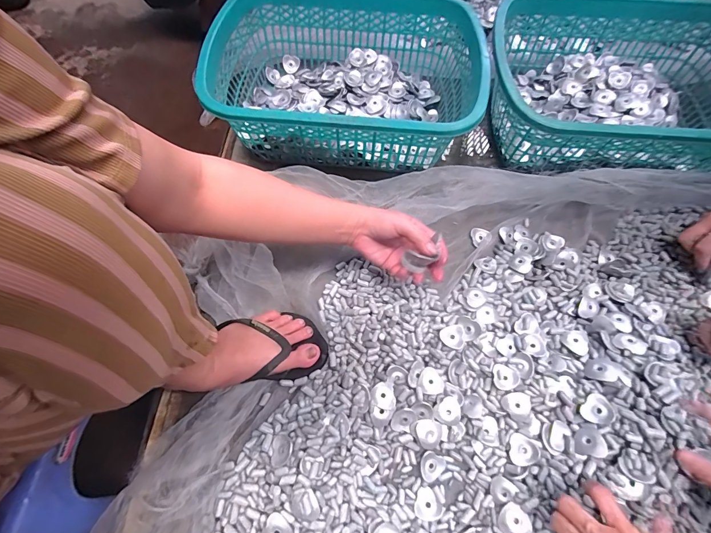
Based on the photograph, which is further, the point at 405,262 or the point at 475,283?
the point at 475,283

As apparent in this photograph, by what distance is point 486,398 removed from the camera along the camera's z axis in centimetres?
48.5

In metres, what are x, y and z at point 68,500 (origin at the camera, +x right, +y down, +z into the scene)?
(-0.356, 0.288, 0.435)

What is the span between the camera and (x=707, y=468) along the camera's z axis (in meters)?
0.362

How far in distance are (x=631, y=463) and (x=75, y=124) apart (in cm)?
60.4

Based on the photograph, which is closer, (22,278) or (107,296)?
(22,278)

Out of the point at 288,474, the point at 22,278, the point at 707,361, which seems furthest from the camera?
the point at 707,361

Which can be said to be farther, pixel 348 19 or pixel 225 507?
pixel 348 19

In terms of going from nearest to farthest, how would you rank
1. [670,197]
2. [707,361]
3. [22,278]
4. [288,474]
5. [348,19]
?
1. [22,278]
2. [288,474]
3. [707,361]
4. [670,197]
5. [348,19]

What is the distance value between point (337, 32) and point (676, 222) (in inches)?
27.46

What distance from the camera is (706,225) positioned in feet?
1.594

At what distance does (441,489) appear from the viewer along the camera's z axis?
0.448m

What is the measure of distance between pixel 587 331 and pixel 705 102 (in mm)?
536

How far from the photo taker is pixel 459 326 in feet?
1.669

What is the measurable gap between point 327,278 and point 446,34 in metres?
0.520

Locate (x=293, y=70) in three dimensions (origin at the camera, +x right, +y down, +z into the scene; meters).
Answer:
(-0.133, -0.421, 0.727)

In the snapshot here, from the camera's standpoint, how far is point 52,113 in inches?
7.34

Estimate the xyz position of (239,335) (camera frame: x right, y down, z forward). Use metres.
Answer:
(-0.160, 0.094, 0.477)

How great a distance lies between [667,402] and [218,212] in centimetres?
56.5

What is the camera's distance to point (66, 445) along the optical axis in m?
0.429

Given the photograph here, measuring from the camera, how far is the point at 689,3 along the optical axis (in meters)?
0.597

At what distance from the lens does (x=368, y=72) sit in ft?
2.201

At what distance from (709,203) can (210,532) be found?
87.7 centimetres
